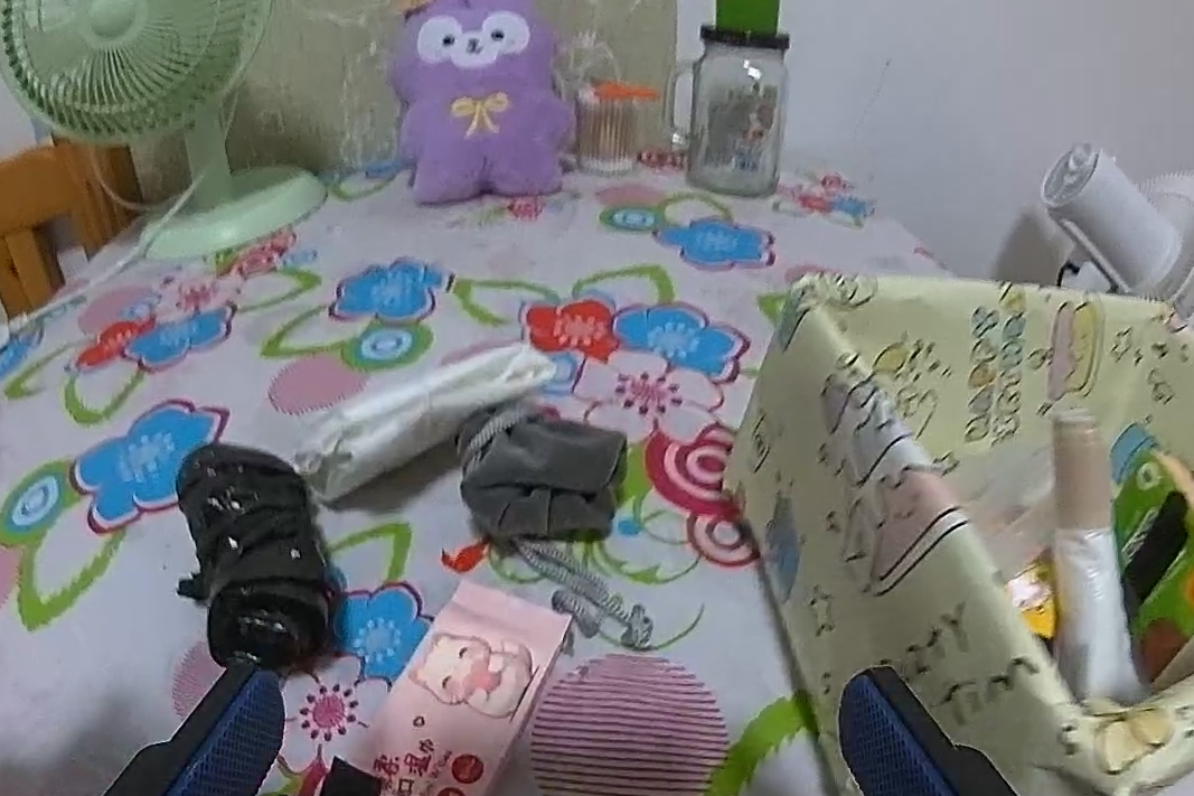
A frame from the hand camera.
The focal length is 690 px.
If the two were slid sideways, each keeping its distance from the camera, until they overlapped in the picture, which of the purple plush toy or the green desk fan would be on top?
The green desk fan.
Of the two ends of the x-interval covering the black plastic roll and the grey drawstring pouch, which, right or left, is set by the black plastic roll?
Left.
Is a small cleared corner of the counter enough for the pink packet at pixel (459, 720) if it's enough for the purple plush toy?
Yes.
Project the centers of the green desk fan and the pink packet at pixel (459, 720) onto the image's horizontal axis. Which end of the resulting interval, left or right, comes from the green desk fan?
Left.
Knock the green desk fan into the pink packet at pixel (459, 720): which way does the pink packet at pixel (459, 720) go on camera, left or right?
Right.
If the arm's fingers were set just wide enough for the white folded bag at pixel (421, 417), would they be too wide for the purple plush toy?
No.
